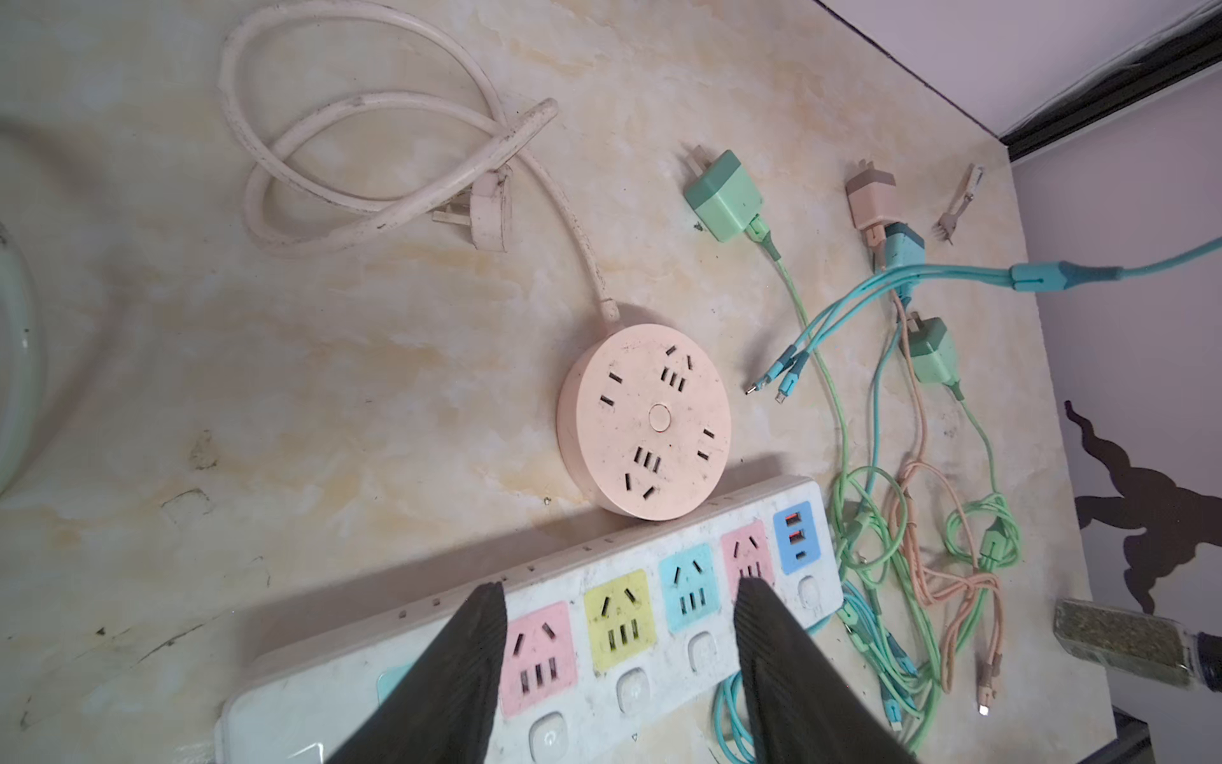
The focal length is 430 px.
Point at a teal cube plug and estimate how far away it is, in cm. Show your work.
Location: (723, 197)
Endpoints: (705, 170), (746, 228)
Span in the image = √((746 − 705)² + (228 − 170)²) = 71 px
True span ≈ 4.7 cm
Distance = focal length × true span / span in the image = 430 × 4.7 / 71 = 28.5 cm
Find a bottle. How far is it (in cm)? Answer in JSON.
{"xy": [1096, 632], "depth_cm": 42.4}
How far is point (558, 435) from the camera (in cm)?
23.3
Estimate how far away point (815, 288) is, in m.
0.364
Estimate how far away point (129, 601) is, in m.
0.153
